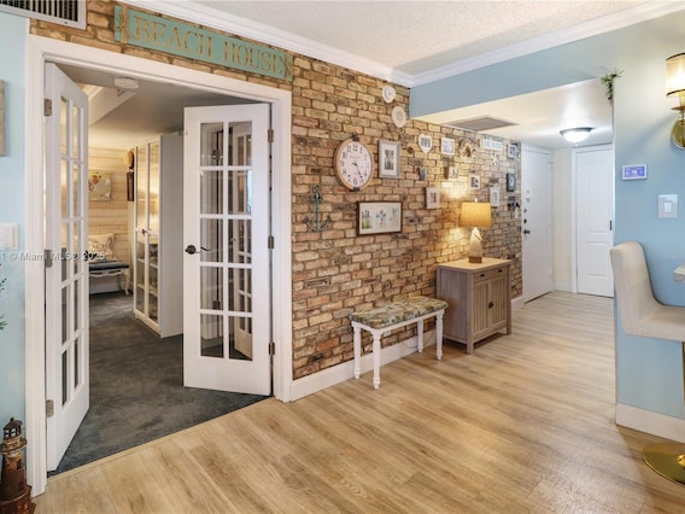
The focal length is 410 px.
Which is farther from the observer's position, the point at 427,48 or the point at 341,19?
the point at 427,48

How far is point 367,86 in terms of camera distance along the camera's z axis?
3.42m

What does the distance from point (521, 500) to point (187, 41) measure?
301 centimetres

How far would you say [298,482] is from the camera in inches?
81.2

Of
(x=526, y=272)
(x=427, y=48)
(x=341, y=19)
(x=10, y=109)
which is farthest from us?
(x=526, y=272)

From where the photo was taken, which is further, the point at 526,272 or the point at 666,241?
the point at 526,272

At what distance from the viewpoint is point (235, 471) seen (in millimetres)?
2146

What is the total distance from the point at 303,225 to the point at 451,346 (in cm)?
209

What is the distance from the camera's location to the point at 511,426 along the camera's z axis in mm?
2579

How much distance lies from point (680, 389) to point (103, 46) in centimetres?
375

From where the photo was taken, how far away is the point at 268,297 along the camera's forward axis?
2959 millimetres

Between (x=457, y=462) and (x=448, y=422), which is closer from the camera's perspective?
(x=457, y=462)

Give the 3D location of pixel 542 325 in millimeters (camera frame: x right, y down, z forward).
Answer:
(2318, 793, 4766)

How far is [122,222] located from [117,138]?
1.90 metres

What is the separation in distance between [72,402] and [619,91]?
3.84 meters

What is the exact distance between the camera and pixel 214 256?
3.04 m

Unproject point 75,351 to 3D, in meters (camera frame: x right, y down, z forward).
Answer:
(-1.64, 0.58, 2.47)

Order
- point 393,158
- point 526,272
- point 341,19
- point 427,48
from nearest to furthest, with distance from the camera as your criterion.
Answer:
point 341,19
point 427,48
point 393,158
point 526,272

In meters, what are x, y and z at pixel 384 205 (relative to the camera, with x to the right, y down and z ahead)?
(0.36, -0.45, 3.59)

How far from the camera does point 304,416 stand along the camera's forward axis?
2.71 metres

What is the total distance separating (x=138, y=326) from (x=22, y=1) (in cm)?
365

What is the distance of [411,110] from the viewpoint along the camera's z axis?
3.82 m

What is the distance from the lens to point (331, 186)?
125 inches
